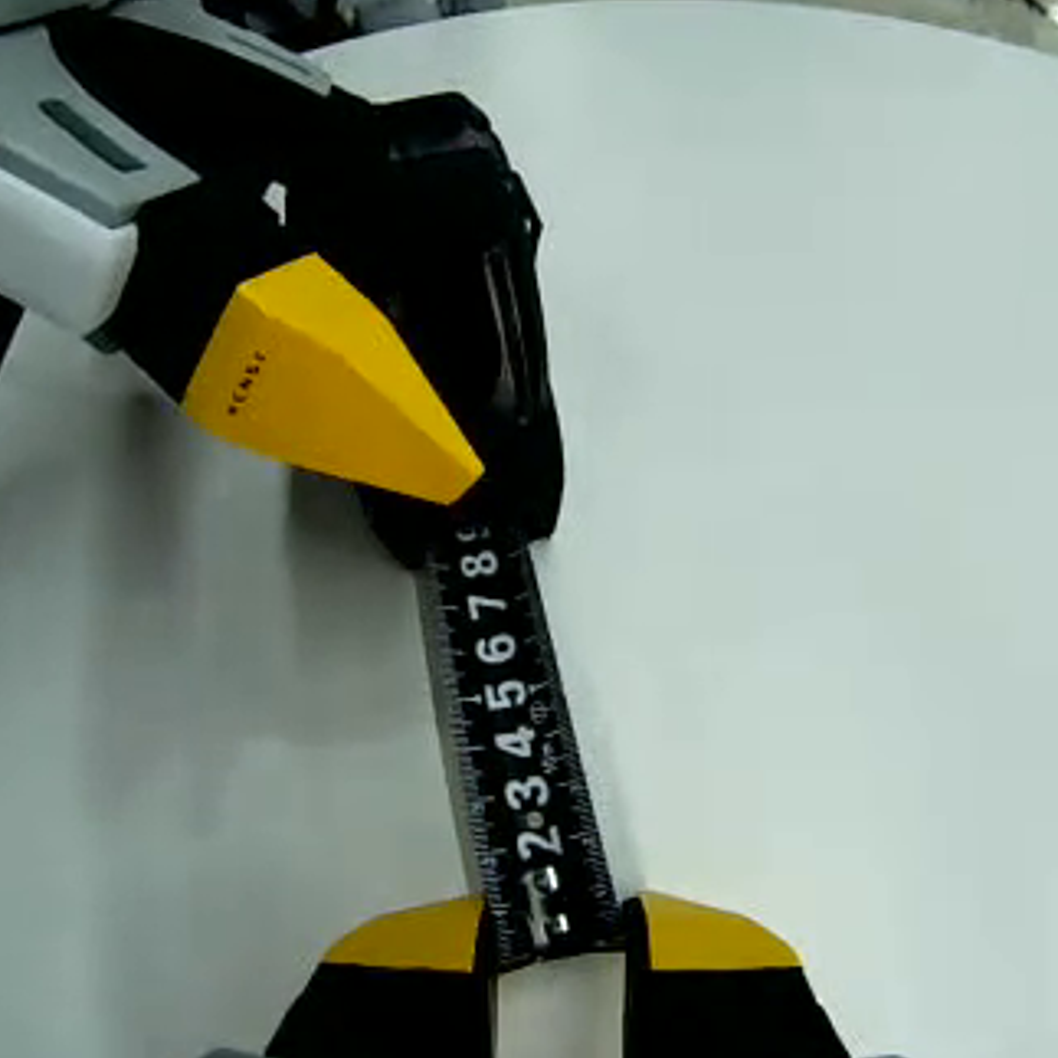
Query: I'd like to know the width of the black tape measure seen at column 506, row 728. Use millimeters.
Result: Approx. 23 millimeters
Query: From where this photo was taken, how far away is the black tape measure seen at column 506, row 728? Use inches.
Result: Approx. 4.9 inches
